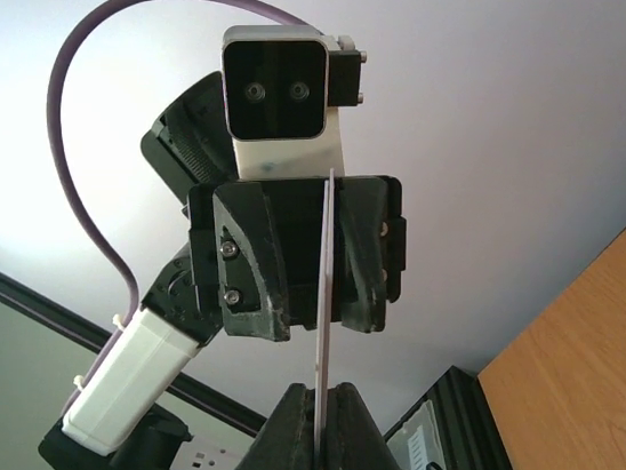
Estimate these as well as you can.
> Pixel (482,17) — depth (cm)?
55 centimetres.
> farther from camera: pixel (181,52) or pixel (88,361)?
Pixel (88,361).
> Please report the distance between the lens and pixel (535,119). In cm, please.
58 centimetres.
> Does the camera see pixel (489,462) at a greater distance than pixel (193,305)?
Yes.
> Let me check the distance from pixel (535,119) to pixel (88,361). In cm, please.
82 centimetres.
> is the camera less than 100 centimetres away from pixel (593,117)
Yes.
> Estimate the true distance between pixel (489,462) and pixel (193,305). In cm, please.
42 centimetres.
